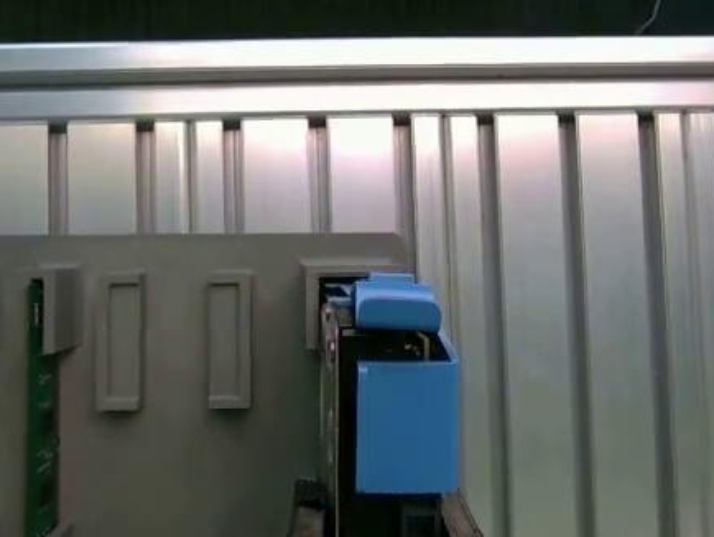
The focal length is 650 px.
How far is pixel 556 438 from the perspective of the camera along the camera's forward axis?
12.17 inches

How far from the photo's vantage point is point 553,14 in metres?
1.131

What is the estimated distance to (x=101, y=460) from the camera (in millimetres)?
281

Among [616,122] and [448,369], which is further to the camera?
[616,122]

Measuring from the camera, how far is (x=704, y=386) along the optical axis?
1.035 feet

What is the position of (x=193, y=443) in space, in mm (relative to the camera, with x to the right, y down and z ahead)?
(-71, 76, 284)

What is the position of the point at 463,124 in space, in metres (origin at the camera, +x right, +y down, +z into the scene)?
(0.050, -0.068, 0.304)

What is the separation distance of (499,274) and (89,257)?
7.27 inches

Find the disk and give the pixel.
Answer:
[403, 412]

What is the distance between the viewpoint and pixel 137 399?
27.3cm

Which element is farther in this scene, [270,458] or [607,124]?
[607,124]

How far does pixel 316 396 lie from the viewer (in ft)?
0.944

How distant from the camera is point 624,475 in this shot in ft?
1.025

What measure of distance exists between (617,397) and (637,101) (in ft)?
0.464

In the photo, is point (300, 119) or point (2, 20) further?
point (2, 20)

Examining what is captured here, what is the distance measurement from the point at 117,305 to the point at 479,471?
0.587ft

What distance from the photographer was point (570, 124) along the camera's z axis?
1.024ft

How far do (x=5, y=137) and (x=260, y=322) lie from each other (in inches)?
5.58
